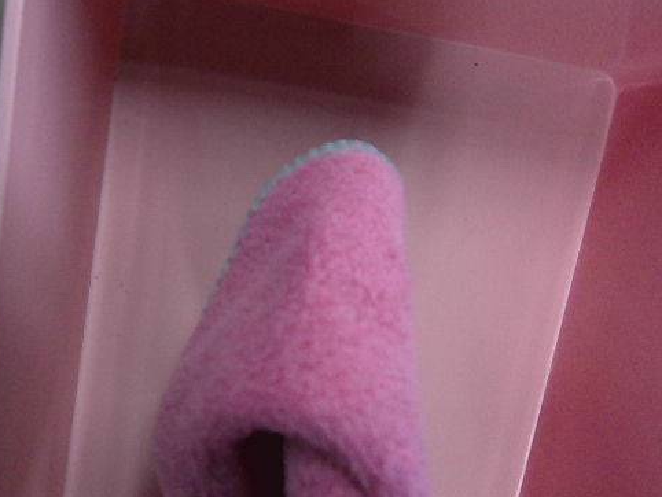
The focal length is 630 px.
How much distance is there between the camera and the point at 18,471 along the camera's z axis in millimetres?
221

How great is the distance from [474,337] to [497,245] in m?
0.045

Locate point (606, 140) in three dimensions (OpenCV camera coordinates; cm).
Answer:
(12.6, -5.0, 30.1)

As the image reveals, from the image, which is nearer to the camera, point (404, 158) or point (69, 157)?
point (69, 157)

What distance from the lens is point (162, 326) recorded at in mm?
285

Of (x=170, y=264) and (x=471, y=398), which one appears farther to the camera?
(x=471, y=398)

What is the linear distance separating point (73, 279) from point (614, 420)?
0.751ft

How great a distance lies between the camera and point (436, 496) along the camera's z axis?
317 mm

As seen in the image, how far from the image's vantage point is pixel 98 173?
26.2cm

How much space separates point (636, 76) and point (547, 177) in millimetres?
55

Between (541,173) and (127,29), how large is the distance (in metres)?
0.194

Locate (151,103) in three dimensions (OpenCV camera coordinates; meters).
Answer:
(-0.077, -0.062, 0.268)

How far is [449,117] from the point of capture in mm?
288

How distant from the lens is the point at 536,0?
0.227 meters

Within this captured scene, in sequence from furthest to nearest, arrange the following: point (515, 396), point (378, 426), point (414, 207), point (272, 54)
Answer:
point (515, 396), point (414, 207), point (272, 54), point (378, 426)

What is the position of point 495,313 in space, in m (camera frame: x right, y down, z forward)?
(0.078, 0.031, 0.307)

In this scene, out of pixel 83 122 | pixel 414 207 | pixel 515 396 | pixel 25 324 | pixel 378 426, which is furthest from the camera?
pixel 515 396

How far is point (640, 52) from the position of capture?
0.864 feet

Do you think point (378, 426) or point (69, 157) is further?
point (69, 157)

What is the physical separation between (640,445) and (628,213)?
0.096 m

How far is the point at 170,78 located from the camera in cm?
26.8

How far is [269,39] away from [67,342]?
0.154 m

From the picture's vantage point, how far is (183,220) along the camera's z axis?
0.914ft
